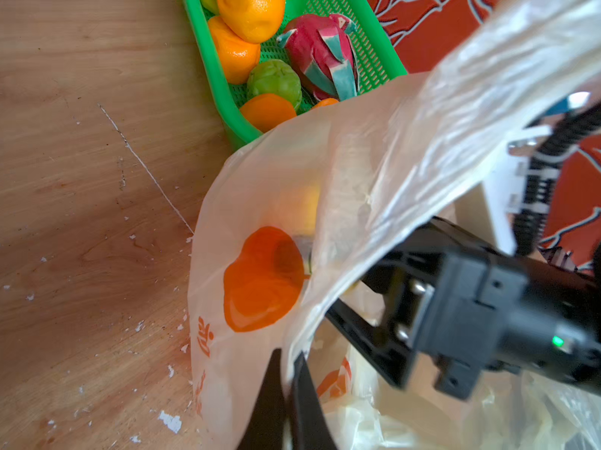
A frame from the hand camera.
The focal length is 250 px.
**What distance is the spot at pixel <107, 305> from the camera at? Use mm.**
205 mm

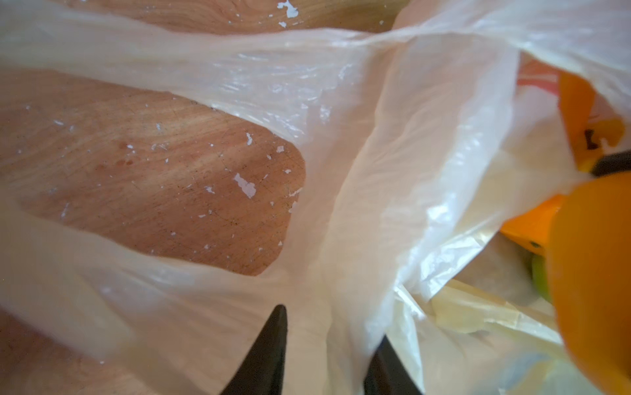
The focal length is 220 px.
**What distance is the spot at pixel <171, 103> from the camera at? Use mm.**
158 mm

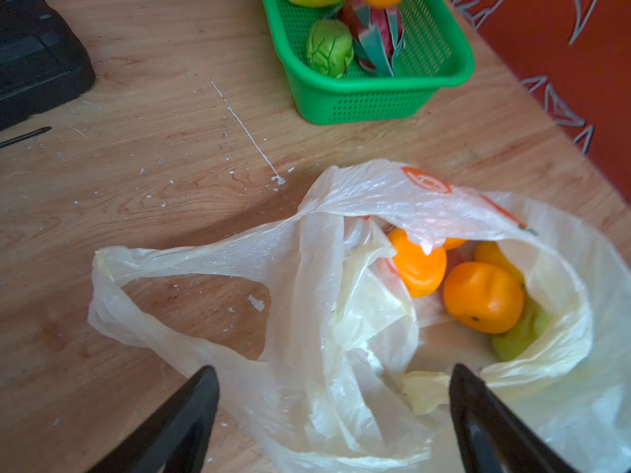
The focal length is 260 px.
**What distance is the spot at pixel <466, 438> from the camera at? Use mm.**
82 mm

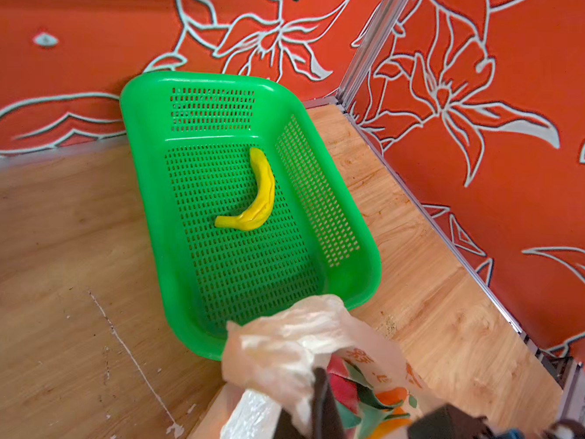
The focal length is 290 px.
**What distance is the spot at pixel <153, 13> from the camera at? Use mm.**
380 mm

